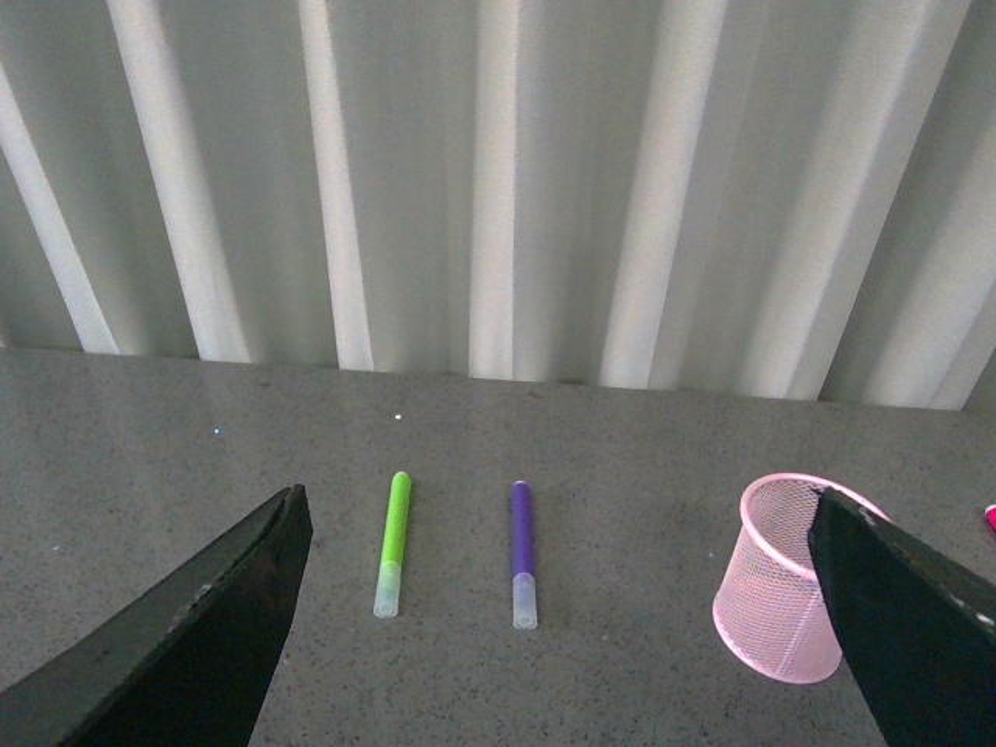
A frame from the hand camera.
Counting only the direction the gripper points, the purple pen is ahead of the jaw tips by 9.3 inches.
